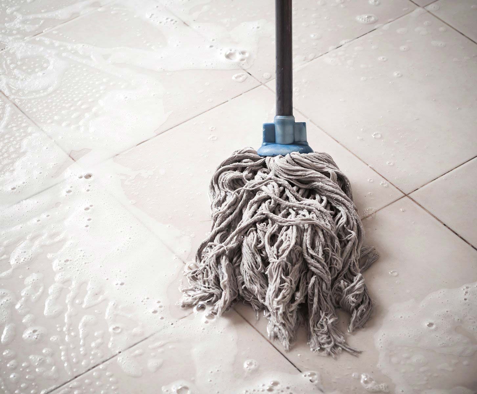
The physical width of the blue mop clamp @ (284, 137) comes out to 6.3 centimeters.
